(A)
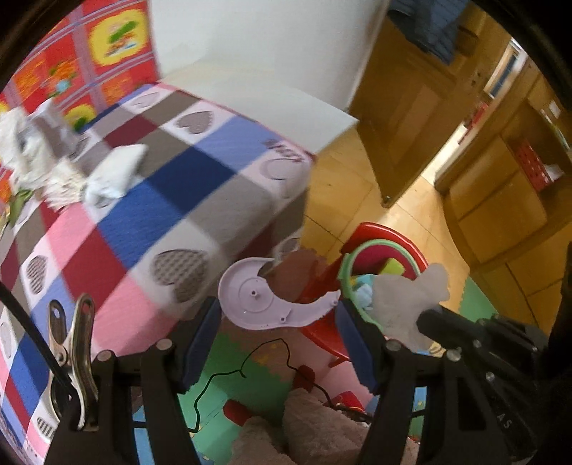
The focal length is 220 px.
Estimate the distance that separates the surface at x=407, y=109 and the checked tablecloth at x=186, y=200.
It comes to 123.9 cm.
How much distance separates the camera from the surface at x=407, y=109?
Approximately 85.4 cm.
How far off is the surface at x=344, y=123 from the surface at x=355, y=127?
I get 153.7 cm.
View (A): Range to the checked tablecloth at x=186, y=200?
That's 19.8 cm.
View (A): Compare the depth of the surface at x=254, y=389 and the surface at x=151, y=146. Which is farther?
The surface at x=254, y=389.
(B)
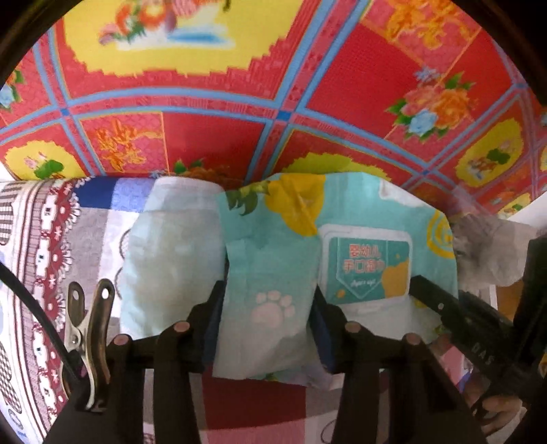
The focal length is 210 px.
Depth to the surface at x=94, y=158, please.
Close to 11.7 cm.
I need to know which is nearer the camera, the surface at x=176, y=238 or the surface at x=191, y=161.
The surface at x=176, y=238 sits closer.
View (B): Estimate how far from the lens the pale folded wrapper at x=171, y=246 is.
The depth is 11.2 cm.
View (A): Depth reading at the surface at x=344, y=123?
Its depth is about 28.4 cm.
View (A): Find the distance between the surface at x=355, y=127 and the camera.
Around 150.5 cm.
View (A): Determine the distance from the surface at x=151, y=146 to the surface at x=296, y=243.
About 26.9 cm.
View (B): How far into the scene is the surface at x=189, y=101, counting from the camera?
It's roughly 9.4 cm from the lens.
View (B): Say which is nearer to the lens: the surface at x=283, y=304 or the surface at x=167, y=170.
the surface at x=283, y=304
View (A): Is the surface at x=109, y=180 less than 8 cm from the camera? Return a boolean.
false
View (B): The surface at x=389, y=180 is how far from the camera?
It's about 16.7 cm away.
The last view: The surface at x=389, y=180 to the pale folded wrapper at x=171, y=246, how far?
Estimated: 18.9 cm.
